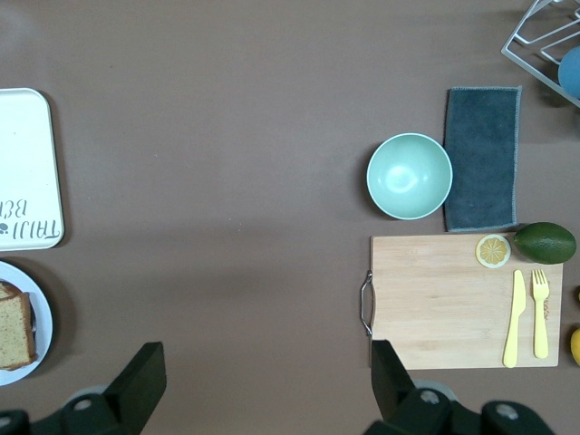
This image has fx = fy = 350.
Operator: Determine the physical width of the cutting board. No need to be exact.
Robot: approximately 13 inches
